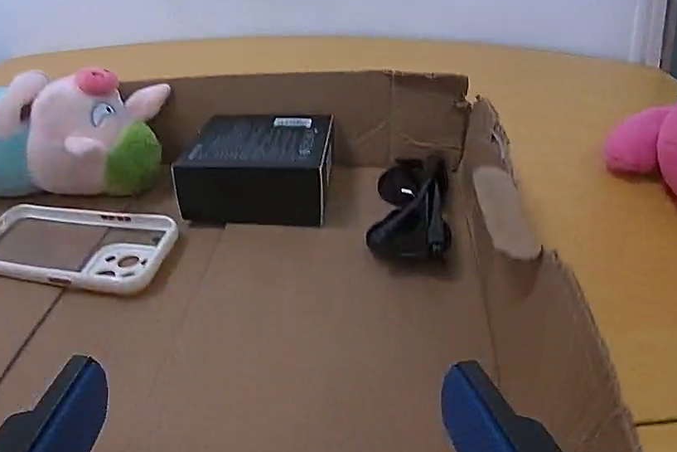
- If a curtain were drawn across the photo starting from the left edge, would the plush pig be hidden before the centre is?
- Yes.
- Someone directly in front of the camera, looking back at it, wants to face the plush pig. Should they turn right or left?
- Right.
